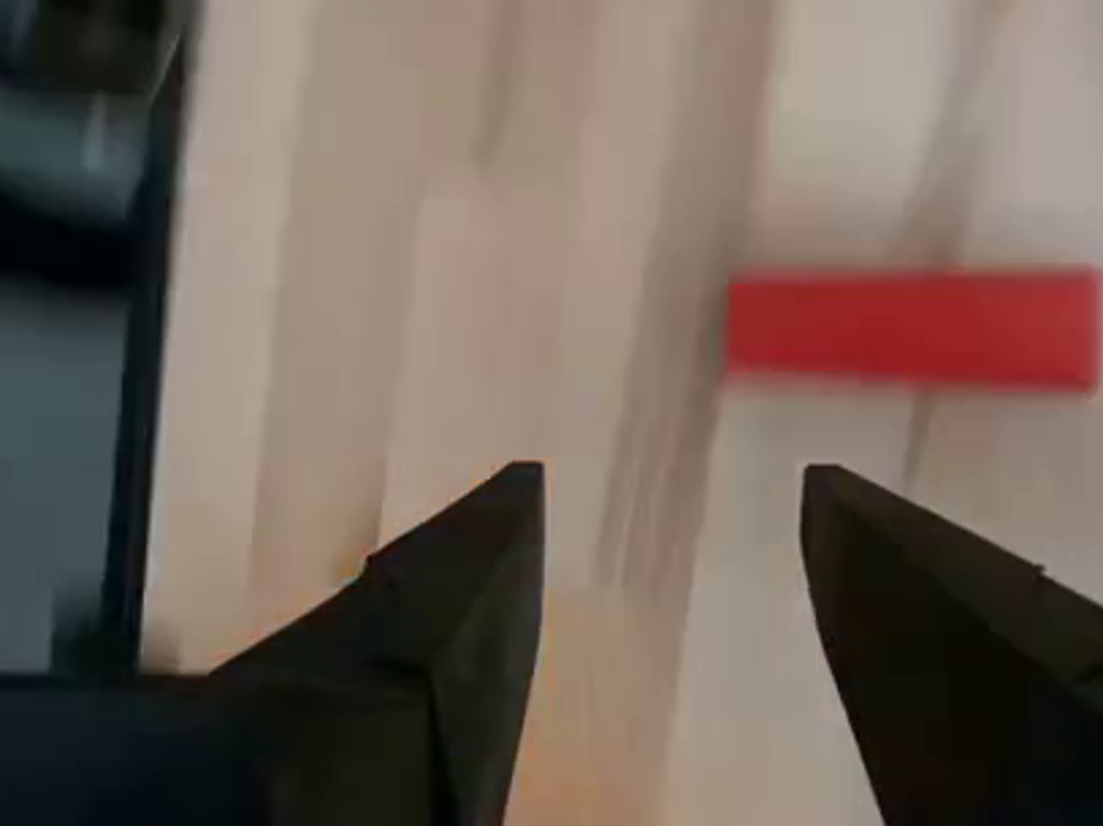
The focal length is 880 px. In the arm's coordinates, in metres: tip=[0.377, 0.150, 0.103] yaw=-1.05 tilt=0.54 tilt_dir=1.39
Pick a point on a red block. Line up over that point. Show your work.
Red block: pixel (909, 326)
Going straight down, the gripper lands at: (836, 415)
Offset right in the image ≈ 0.018 m
Offset up in the image ≈ 0.021 m
Image right, in the arm's axes = (cos(yaw), sin(yaw)) = (cos(-1.05), sin(-1.05)) = (0.498, -0.867)
Image up, in the arm's axes = (-sin(yaw), cos(yaw)) = (0.867, 0.498)
Move = offset right × image right + offset up × image up = 0.018 × (0.498, -0.867) + 0.021 × (0.867, 0.498) = (0.027, -0.005) m
New position = tip + move = (0.377, 0.150) + (0.027, -0.005) = (0.404, 0.145) m
Distance to move = √(0.027² + (-0.005)²) = 0.027 m
Lined up to begin with (within 0.02 m)? 0.027 ≥ 0.02, so no
